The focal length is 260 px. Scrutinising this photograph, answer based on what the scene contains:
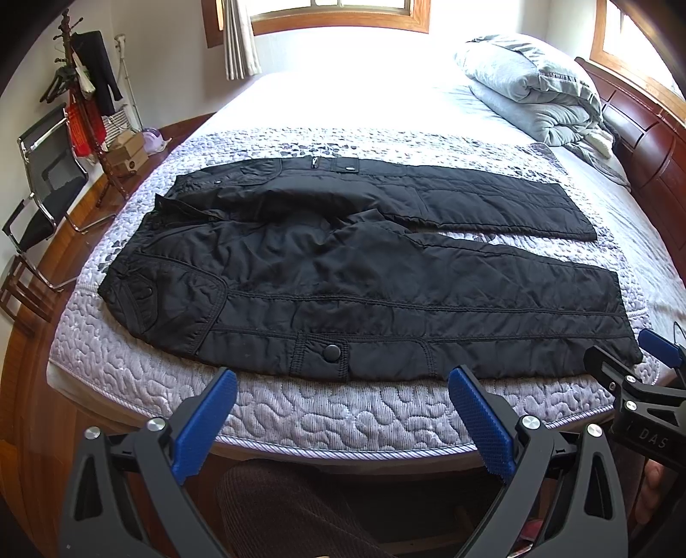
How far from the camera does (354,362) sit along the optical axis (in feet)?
0.887

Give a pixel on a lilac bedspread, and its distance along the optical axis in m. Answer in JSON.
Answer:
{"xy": [343, 411], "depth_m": 0.250}

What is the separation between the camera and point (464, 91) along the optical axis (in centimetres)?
103.0

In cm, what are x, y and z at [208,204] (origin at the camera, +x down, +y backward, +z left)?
(-14.9, -39.2, 23.1)

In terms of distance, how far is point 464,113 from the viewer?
82.0 centimetres

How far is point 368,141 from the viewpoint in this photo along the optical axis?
614 mm

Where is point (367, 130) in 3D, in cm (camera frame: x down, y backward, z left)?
(-47.5, -66.9, -7.2)

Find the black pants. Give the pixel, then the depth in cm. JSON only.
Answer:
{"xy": [343, 266], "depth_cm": 32.2}

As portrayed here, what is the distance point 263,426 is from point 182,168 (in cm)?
66.2

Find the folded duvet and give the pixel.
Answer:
[535,94]

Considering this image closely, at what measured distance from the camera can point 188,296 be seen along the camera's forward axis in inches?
11.81

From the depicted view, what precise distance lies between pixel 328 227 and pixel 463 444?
0.335 metres

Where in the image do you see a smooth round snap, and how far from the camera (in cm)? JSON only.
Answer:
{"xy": [332, 352], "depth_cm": 27.2}

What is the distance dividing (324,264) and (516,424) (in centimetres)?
28.7

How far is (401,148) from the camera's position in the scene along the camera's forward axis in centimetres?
59.5

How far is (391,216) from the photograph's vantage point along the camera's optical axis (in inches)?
14.87

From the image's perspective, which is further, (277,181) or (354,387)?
(277,181)

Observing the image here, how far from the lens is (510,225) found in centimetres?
39.4

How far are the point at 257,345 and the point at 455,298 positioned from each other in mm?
249

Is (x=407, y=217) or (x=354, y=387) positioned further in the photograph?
(x=407, y=217)
